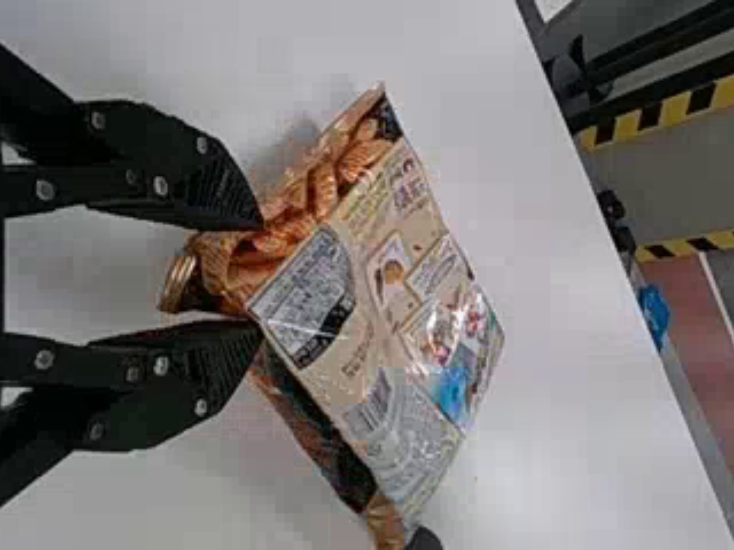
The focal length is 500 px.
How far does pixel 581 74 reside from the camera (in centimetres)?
215.4

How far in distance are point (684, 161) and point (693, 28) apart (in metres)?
0.493

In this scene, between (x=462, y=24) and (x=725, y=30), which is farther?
(x=725, y=30)

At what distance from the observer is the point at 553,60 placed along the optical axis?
2026mm

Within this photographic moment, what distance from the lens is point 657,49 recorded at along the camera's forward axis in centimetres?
171.8

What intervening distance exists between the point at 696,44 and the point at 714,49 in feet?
0.568

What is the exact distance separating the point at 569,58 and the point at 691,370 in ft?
6.676

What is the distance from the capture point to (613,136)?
1990 millimetres

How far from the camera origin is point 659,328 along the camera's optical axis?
2.247 metres

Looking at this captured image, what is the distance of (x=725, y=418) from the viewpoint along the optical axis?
3056mm

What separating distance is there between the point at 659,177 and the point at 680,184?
86mm

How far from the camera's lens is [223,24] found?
0.286 meters

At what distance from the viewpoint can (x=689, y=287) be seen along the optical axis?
9.345 feet

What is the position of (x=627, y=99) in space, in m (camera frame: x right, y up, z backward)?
(0.660, 0.446, -1.193)

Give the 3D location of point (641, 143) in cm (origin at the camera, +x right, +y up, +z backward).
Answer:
(112.4, 54.3, -192.7)

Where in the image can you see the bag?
[386,276]
